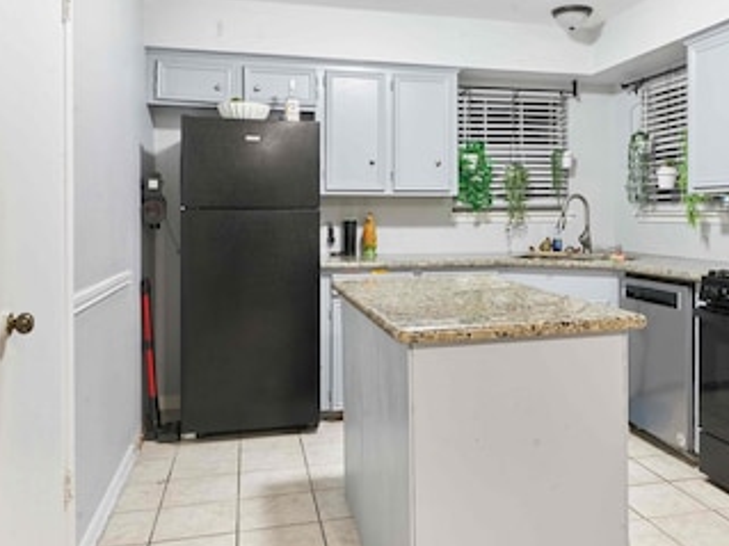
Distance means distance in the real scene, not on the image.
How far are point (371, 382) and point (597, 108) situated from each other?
138 inches

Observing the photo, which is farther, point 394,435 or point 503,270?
point 503,270

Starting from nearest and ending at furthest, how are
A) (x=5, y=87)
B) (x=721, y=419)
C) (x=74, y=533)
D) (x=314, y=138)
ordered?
(x=5, y=87)
(x=74, y=533)
(x=721, y=419)
(x=314, y=138)

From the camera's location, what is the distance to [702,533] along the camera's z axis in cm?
256

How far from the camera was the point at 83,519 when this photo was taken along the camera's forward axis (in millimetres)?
2569

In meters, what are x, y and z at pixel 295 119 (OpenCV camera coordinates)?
(-0.38, -0.89, 3.95)

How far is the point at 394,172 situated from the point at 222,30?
134 cm

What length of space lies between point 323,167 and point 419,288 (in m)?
1.95

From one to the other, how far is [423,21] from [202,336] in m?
2.37

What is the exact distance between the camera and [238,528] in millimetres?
2787

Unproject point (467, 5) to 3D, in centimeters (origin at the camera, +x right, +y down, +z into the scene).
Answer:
(64, -166, 406)

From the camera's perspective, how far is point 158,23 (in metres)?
4.01

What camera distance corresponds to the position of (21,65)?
6.05 ft

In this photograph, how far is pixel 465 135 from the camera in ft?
15.7

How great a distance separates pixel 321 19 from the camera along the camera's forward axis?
417 centimetres

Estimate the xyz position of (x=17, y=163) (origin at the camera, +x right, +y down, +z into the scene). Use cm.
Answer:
(-87, -29, 182)

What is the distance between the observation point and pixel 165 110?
429cm

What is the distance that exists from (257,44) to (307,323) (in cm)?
170

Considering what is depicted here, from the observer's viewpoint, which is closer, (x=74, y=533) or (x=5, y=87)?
(x=5, y=87)

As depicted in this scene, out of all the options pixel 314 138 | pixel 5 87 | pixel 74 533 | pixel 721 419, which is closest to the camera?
pixel 5 87

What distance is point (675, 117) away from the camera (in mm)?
4104

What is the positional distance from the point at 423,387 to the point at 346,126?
2789 millimetres

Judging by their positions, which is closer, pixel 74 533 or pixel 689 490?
pixel 74 533
